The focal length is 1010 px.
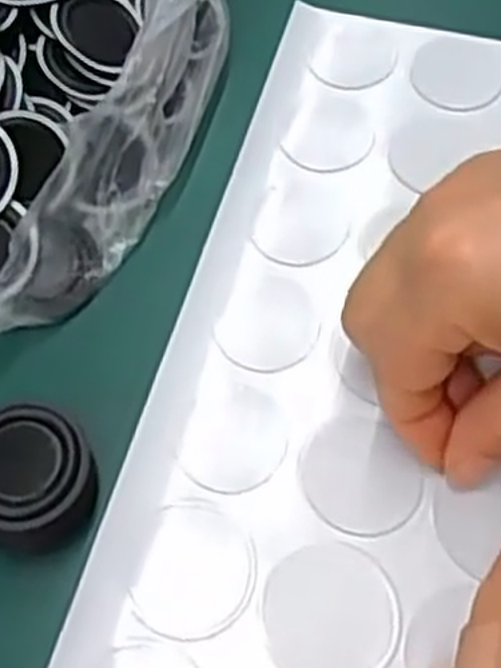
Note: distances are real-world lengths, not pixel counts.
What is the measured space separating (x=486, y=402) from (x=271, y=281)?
0.087 metres

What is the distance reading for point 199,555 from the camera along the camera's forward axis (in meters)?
0.311

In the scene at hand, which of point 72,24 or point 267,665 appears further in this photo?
point 72,24

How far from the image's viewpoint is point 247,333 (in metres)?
0.342

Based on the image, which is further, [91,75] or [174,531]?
[91,75]

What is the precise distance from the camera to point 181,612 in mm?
303

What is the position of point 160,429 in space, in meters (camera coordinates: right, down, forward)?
(-0.029, 0.030, 0.332)

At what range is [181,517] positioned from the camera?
1.038 ft

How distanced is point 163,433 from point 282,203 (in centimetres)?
9.4

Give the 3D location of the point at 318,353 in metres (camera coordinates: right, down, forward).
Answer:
(0.022, 0.005, 0.337)

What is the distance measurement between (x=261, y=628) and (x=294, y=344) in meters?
0.088

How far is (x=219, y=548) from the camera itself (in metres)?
0.311

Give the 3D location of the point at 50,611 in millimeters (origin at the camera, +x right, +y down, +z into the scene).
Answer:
(-60, 81, 312)

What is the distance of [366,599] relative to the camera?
0.999 ft

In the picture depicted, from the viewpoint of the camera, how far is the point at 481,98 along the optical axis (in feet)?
1.263

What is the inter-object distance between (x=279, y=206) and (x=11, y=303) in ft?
0.334

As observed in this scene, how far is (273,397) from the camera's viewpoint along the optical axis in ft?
1.083

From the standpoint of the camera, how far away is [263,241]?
35.7 cm

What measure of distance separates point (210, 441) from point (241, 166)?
105mm

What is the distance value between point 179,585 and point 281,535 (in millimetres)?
33

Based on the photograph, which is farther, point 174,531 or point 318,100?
point 318,100
